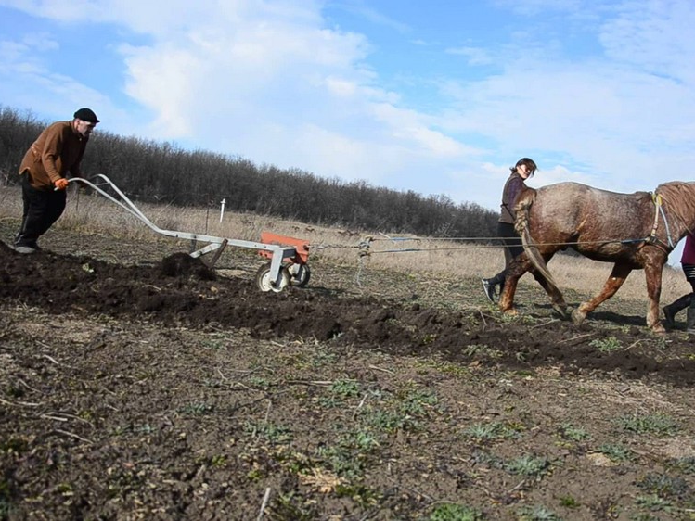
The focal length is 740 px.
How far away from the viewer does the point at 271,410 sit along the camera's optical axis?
14.0 feet

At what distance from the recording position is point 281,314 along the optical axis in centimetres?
670

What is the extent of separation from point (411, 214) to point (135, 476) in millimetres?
56664

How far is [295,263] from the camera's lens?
871cm

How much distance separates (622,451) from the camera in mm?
4185

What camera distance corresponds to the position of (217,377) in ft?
15.5

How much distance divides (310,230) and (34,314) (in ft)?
73.7

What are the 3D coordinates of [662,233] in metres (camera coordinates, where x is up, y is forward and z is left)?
(0.33, 8.74, -3.76)

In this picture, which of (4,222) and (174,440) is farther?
(4,222)

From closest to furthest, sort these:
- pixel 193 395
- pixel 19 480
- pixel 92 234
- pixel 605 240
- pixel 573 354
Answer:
1. pixel 19 480
2. pixel 193 395
3. pixel 573 354
4. pixel 605 240
5. pixel 92 234

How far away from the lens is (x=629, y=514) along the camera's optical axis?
3.42 metres

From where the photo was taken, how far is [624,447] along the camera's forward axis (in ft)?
14.1

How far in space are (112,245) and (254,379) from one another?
8639 millimetres

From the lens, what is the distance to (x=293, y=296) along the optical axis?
805cm

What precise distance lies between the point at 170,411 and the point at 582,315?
632 cm

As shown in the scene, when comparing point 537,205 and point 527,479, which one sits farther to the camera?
point 537,205

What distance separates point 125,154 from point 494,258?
1390 inches

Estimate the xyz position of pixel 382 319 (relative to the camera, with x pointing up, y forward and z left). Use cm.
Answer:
(-56, 704, -34)

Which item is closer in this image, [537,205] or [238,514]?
[238,514]

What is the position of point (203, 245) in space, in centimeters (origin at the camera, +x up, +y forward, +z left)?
(32, 1547, 297)

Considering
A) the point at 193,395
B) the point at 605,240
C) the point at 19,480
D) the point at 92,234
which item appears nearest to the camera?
the point at 19,480

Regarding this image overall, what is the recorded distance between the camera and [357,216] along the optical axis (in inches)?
2244

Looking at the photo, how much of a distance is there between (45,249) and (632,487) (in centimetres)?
846
